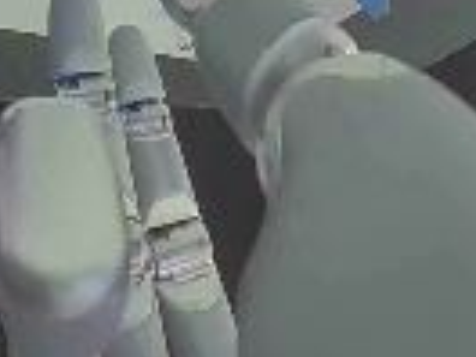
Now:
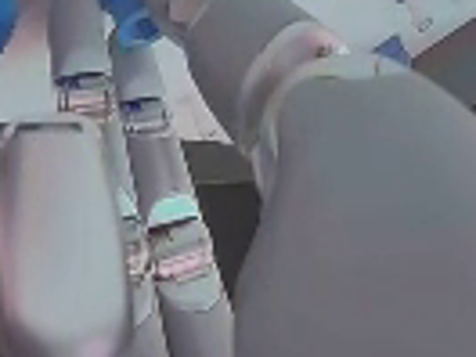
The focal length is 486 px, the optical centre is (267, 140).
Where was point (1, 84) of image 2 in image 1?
out of view
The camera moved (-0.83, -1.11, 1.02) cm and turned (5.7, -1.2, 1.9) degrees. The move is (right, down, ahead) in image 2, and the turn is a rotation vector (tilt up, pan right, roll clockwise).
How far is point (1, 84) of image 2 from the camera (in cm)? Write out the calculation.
In image 1: out of view, so can't triangulate
Depth by eye ≈ 15.5 cm
